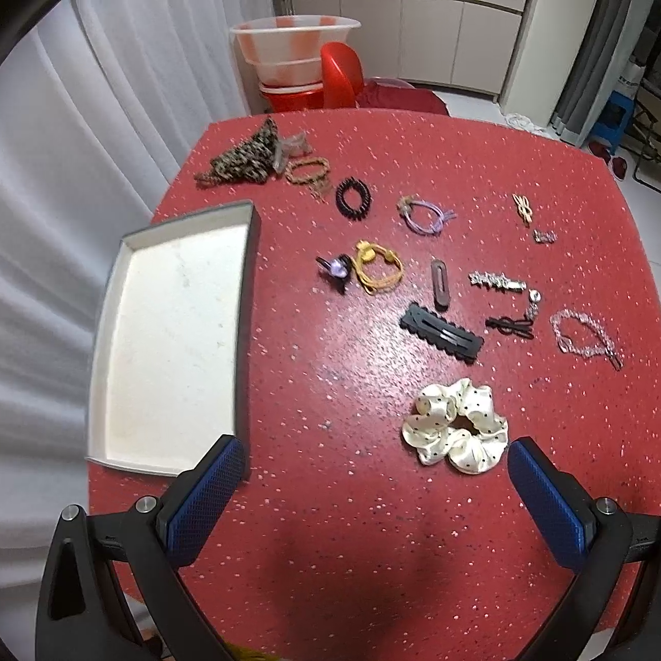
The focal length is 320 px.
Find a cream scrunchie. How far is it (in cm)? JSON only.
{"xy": [428, 432], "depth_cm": 24.0}
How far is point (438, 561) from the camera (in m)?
0.234
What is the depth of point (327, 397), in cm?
28.0
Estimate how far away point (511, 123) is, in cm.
123.9
